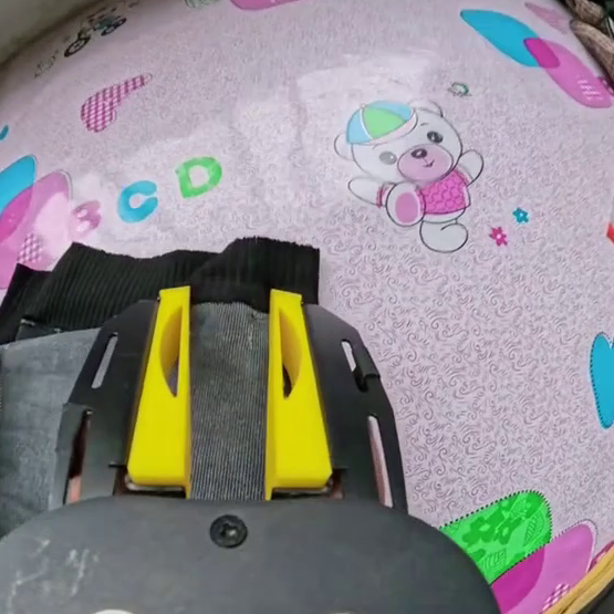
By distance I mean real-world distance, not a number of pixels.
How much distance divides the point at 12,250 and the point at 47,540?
0.37m

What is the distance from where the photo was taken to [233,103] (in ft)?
0.86

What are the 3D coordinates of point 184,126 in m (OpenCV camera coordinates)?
(-0.113, -0.179, 0.257)

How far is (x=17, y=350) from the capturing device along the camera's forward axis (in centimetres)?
16.7

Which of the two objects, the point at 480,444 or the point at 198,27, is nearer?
the point at 480,444

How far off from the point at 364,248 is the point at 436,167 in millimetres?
100

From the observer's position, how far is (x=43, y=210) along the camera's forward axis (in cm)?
24.6

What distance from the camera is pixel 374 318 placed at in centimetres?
21.7

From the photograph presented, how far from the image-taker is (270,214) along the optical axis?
9.25 inches

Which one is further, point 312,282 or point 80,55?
point 80,55

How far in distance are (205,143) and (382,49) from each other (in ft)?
0.74

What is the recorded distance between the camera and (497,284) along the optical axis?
22.0 centimetres

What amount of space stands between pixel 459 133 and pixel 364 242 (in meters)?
0.15

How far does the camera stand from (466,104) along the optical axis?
254 mm

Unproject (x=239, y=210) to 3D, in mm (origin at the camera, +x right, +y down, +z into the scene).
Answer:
(-52, -77, 236)

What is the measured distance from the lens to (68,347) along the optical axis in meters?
0.17

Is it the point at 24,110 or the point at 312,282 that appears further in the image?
the point at 24,110

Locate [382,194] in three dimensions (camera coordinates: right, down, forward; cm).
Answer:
(6.2, -8.6, 23.5)

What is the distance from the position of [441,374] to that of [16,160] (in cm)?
54.7

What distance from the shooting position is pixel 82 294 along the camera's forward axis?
204mm

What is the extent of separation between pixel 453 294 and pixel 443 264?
0.02 m
